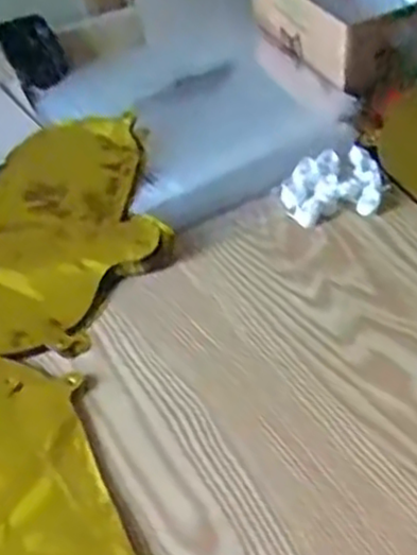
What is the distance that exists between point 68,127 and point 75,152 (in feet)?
0.105

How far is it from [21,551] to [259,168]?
0.380 meters

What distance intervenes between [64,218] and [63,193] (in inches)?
1.15

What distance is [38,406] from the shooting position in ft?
1.540

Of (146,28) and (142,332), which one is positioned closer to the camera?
(142,332)

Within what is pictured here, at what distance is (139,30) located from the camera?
0.872 m

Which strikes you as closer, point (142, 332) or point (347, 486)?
point (347, 486)

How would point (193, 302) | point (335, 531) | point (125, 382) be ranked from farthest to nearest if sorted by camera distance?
point (193, 302) > point (125, 382) > point (335, 531)

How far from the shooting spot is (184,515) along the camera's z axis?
404mm

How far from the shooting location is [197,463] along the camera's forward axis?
432 millimetres

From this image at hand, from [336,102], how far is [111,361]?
0.353m

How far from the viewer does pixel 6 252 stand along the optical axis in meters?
0.606

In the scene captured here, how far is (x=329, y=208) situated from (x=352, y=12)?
0.317m

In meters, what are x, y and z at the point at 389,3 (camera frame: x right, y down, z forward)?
(0.191, -0.274, 0.793)

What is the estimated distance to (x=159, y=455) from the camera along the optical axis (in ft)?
1.440

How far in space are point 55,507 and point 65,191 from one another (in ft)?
1.004

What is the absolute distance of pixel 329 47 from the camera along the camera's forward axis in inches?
27.84

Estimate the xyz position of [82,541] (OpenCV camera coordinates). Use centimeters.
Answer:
(-7.3, 15.1, 39.5)

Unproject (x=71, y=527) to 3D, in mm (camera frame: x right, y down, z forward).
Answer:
(-80, 145, 403)

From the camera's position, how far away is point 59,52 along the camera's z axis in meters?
0.876

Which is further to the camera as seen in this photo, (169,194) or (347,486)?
(169,194)

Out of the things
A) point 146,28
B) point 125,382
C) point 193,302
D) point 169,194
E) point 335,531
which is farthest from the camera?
point 146,28

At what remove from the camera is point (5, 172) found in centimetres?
66.8
